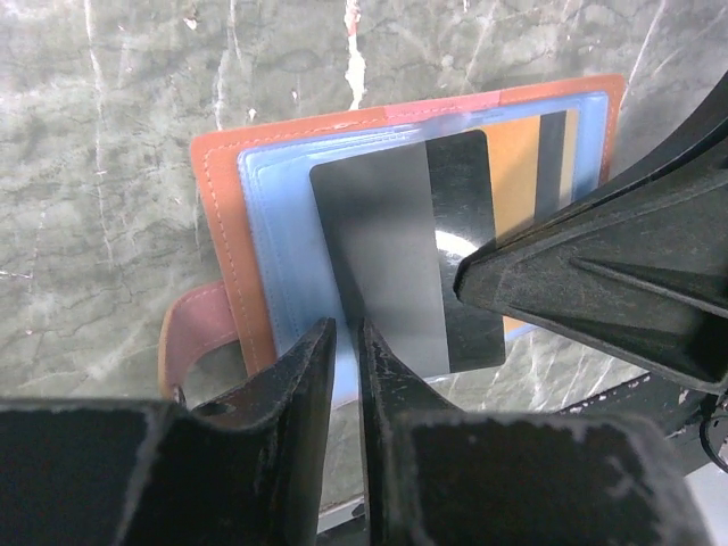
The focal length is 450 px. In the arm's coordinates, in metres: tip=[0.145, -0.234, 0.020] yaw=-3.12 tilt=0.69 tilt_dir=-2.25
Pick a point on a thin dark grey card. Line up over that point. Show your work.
Thin dark grey card: pixel (375, 262)
Going straight down, the gripper lands at: (358, 324)
Offset right in the image ≈ 0.004 m
Offset up in the image ≈ 0.023 m
Image right, in the arm's axes = (cos(yaw), sin(yaw)) = (cos(-3.12), sin(-3.12)) = (-1.000, -0.022)
Image up, in the arm's axes = (-sin(yaw), cos(yaw)) = (0.022, -1.000)
Move = offset right × image right + offset up × image up = 0.004 × (-1.000, -0.022) + 0.023 × (0.022, -1.000) = (-0.003, -0.023) m
New position = tip + move = (0.145, -0.234) + (-0.003, -0.023) = (0.142, -0.257) m
Distance to move = √((-0.003)² + (-0.023)²) = 0.023 m
Lined up before moving (within 0.02 m)? 0.023 ≥ 0.02, so no
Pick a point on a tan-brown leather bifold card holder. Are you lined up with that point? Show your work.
Tan-brown leather bifold card holder: pixel (216, 205)
Going straight down, the gripper lands at: (358, 324)
Offset right in the image ≈ -0.042 m
Offset up in the image ≈ 0.045 m
Image right, in the arm's axes = (cos(yaw), sin(yaw)) = (cos(-3.12), sin(-3.12)) = (-1.000, -0.022)
Image up, in the arm's axes = (-sin(yaw), cos(yaw)) = (0.022, -1.000)
Move = offset right × image right + offset up × image up = -0.042 × (-1.000, -0.022) + 0.045 × (0.022, -1.000) = (0.043, -0.044) m
New position = tip + move = (0.145, -0.234) + (0.043, -0.044) = (0.188, -0.278) m
Distance to move = √(0.043² + (-0.044)²) = 0.062 m
Lined up (within 0.02 m)? 0.062 ≥ 0.02, so no
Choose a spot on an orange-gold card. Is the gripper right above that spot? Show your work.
Orange-gold card: pixel (514, 159)
Going straight down, the gripper lands at: (358, 324)
Offset right in the image ≈ 0.058 m
Offset up in the image ≈ 0.053 m
Image right, in the arm's axes = (cos(yaw), sin(yaw)) = (cos(-3.12), sin(-3.12)) = (-1.000, -0.022)
Image up, in the arm's axes = (-sin(yaw), cos(yaw)) = (0.022, -1.000)
Move = offset right × image right + offset up × image up = 0.058 × (-1.000, -0.022) + 0.053 × (0.022, -1.000) = (-0.057, -0.054) m
New position = tip + move = (0.145, -0.234) + (-0.057, -0.054) = (0.088, -0.288) m
Distance to move = √((-0.057)² + (-0.054)²) = 0.079 m
Lined up (within 0.02 m)? 0.079 ≥ 0.02, so no
